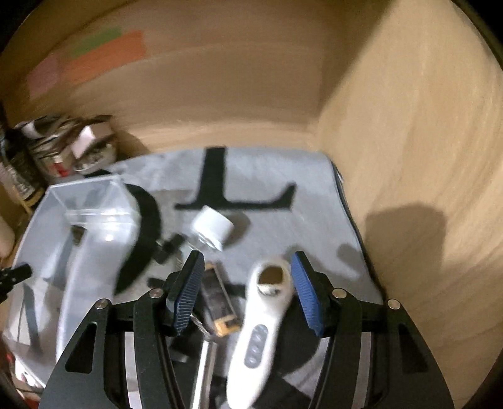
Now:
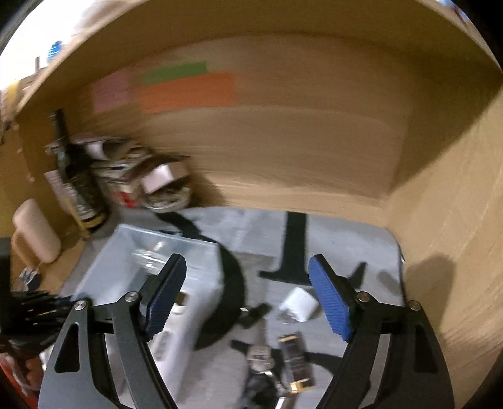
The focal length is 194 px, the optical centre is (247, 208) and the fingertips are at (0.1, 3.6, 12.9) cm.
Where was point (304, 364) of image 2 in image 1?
[227, 298]
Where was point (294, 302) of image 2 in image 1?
[208, 228]
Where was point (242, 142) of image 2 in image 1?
[156, 89]
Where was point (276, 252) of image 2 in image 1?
[193, 184]
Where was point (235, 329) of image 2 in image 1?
[151, 266]
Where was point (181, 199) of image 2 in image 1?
[105, 156]
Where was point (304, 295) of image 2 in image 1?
[219, 220]
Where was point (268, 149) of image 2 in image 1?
[180, 90]
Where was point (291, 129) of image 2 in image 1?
[201, 67]
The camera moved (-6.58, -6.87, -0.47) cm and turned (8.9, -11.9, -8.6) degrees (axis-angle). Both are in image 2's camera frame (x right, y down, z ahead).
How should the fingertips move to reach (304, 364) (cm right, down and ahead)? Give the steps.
Match in image 1: (227, 298)
Lens distortion: too large to triangulate
Depth by eye: about 15.9 cm
Right of the camera: about 6.5 cm
Down from the camera: about 17.7 cm
From the fingertips = (right, down, depth) - fingertips = (6.5, 17.7, 15.9) - (0.1, 3.6, 12.9) = (6.4, 14.1, 3.0) cm
If I closed now, would that point be between the fingertips? no
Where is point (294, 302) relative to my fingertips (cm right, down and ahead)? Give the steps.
Match in image 1: (208, 228)
Lens distortion: too large to triangulate
Depth by eye: about 20.8 cm
Right of the camera: about 5.6 cm
Down from the camera: about 11.2 cm
From the fingertips = (right, down, depth) - fingertips = (5.6, 11.2, 20.8) - (0.1, 3.6, 12.9) = (5.5, 7.6, 7.9) cm
If I closed now, would that point be between the fingertips? no
